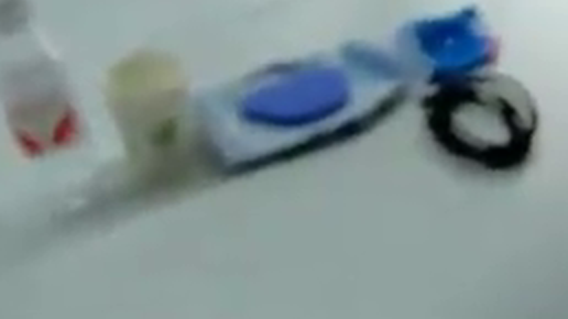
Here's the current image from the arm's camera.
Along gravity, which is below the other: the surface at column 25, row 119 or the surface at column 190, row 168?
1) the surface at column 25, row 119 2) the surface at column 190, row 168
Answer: 2
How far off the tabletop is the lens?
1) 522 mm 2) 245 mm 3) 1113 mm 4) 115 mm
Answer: 2
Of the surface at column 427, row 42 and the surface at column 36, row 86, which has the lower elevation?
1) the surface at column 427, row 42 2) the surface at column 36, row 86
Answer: 1
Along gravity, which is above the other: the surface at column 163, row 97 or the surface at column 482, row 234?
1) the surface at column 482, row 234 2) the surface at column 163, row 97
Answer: 2
